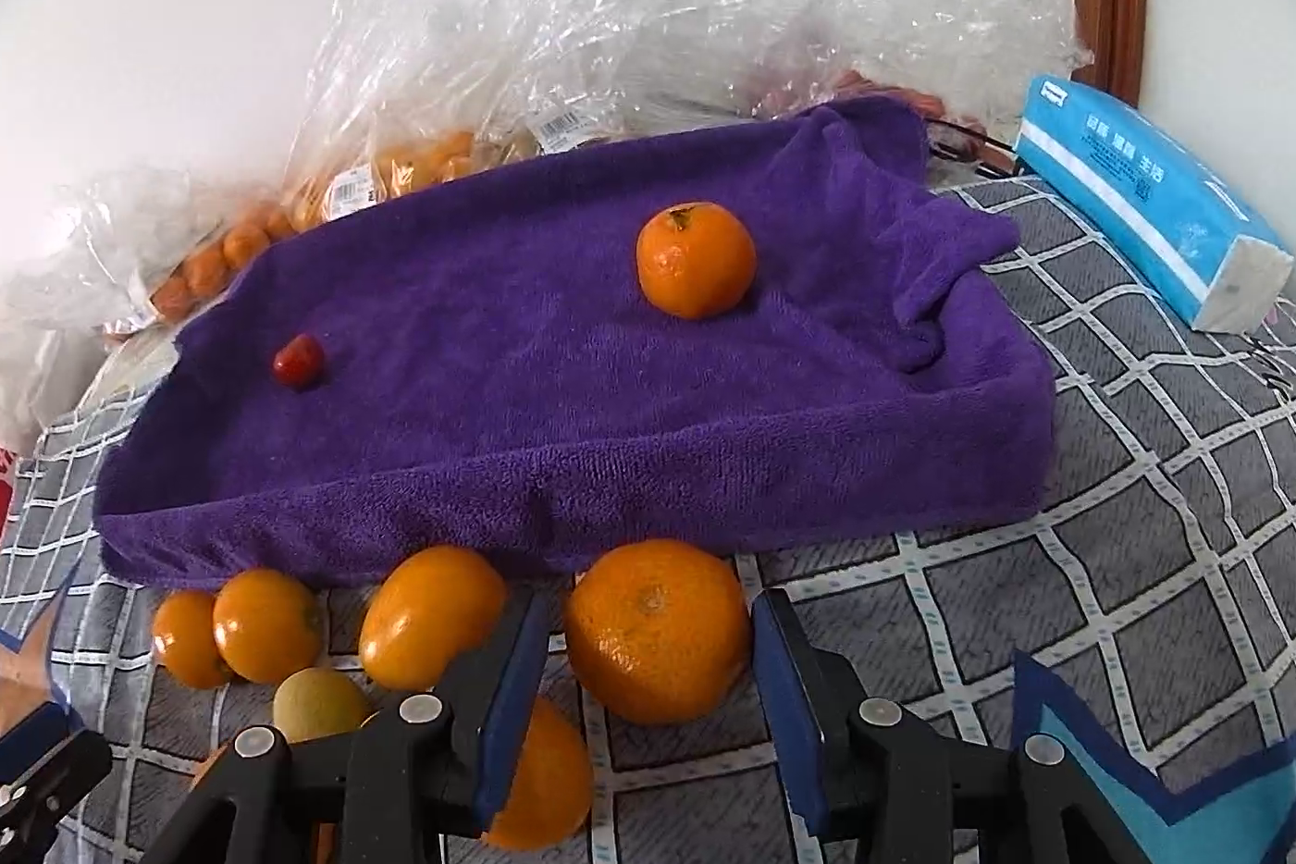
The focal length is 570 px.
If two balls were rolled at equal speed straight from the camera, one to the large round orange at [654, 619] and one to the small red fruit at [300, 360], which object would be hit first, the large round orange at [654, 619] or the small red fruit at [300, 360]? -> the large round orange
In image pixels, stepping by dx = x of the blue tissue pack minus x of the small red fruit at [300, 360] moves you which way, right or left? -> right
If the robot shifts sideways to the camera's left, does it go toward or away from the blue tissue pack? -> away from
Which side edge of the image, left or right, would the small red fruit at [300, 360] reach first if pushed sideways along the shortest route out? -> left
Suppose the large round orange at [654, 619] and the small red fruit at [300, 360] were aligned directly in front of the lens, one behind the other. Which would hide the other, the large round orange at [654, 619] or the small red fruit at [300, 360]? -> the large round orange
